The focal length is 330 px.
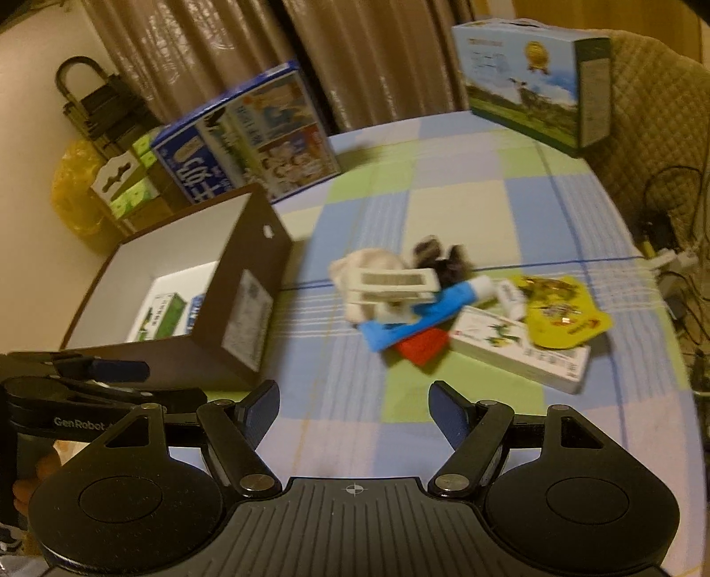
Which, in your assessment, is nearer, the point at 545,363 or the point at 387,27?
the point at 545,363

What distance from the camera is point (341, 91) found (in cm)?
136.9

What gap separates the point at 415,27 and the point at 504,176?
116.2 centimetres

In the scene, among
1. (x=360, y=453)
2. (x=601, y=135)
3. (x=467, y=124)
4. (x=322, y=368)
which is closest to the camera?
(x=360, y=453)

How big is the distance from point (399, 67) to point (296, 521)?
1664 mm

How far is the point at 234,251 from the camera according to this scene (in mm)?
350

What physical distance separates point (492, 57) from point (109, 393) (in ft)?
2.185

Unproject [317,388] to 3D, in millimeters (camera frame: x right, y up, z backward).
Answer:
(-37, -86, -335)

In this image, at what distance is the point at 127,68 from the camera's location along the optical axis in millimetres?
1260

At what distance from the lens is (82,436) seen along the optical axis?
10.6 cm

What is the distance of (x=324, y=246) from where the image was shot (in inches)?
18.60

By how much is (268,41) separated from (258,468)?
1.726 metres

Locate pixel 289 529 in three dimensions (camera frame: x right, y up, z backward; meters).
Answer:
(-0.010, -0.037, -0.045)

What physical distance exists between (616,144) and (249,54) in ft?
5.262

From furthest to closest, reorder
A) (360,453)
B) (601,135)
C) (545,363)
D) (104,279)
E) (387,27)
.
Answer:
1. (387,27)
2. (104,279)
3. (601,135)
4. (360,453)
5. (545,363)

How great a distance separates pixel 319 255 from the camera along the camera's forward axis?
1.519 feet

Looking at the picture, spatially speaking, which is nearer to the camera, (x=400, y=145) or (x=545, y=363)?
(x=545, y=363)

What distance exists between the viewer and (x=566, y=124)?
38.4cm

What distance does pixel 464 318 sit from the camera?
0.980 feet

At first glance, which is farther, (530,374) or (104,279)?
(104,279)

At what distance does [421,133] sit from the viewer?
595mm

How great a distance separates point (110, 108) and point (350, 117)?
1440 mm

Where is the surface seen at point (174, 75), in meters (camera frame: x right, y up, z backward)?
(-1.012, 1.296, -1.333)
